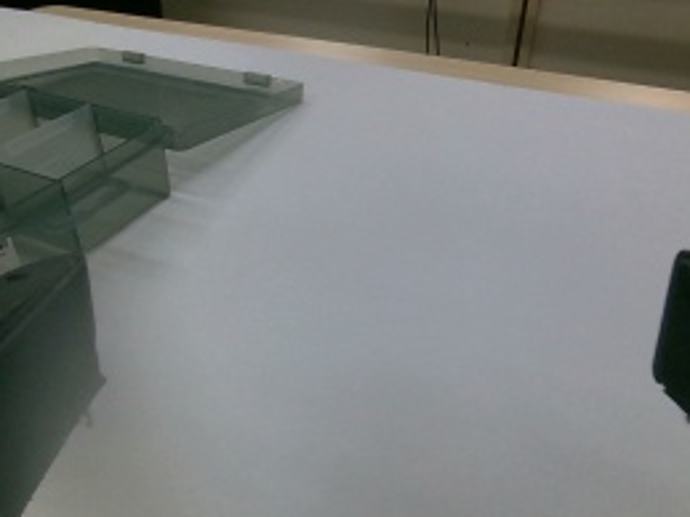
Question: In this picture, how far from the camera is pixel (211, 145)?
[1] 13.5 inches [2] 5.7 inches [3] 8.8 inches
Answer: [1]

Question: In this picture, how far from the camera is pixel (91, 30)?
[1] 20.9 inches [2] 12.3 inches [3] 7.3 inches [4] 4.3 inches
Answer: [1]

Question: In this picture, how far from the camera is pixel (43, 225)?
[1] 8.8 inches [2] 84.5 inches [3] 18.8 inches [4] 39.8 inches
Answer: [1]

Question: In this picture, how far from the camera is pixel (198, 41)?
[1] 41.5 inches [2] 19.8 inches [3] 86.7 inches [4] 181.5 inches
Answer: [2]

